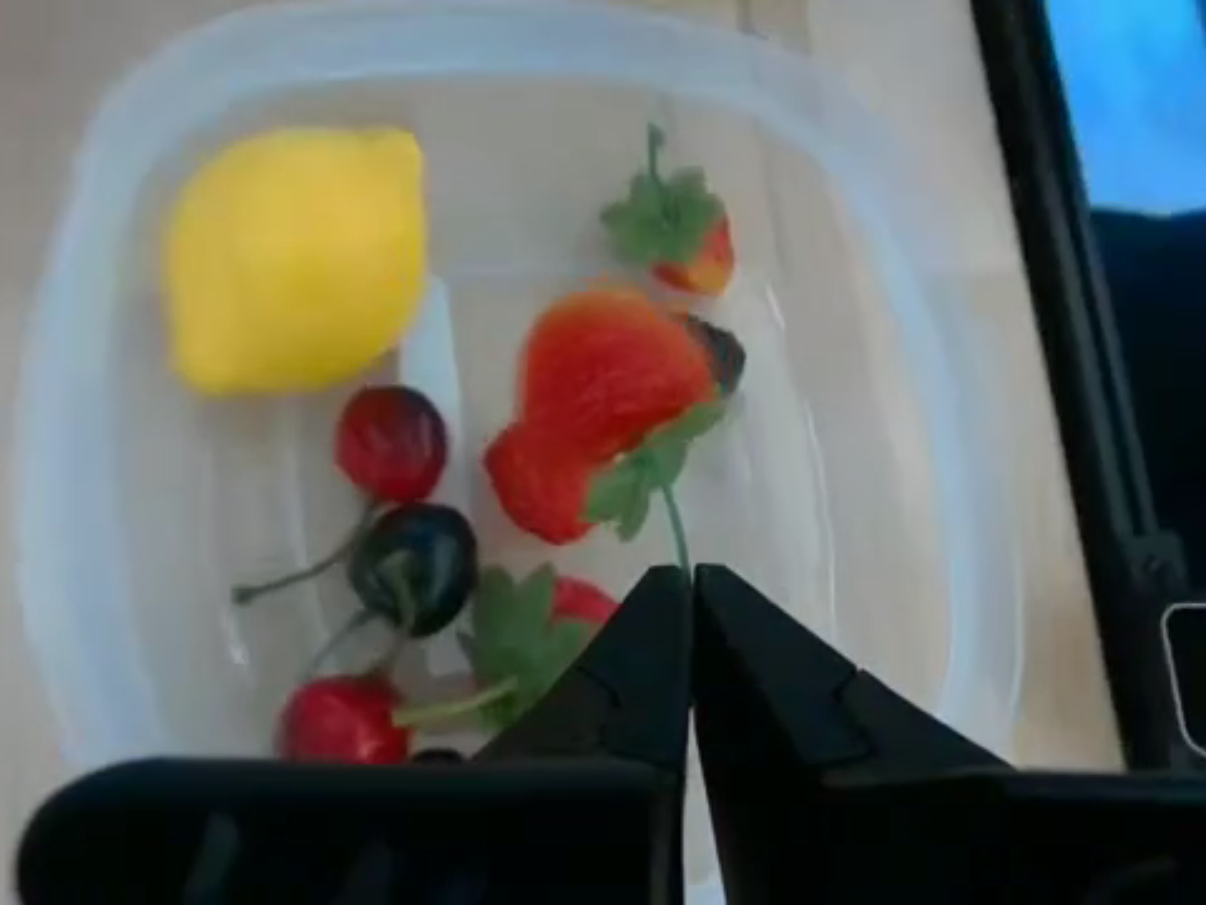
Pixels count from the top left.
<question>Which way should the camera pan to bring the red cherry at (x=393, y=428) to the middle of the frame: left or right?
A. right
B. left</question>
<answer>B</answer>
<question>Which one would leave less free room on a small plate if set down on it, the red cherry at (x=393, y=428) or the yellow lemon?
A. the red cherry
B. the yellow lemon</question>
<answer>B</answer>
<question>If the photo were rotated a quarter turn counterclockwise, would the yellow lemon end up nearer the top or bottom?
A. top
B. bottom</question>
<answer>B</answer>
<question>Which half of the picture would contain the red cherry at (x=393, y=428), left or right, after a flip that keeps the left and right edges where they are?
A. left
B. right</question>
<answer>A</answer>
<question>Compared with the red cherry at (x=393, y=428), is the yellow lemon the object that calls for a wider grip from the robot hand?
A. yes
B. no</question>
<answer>A</answer>
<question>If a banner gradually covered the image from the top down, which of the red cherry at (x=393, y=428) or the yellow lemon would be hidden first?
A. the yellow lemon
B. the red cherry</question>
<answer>A</answer>
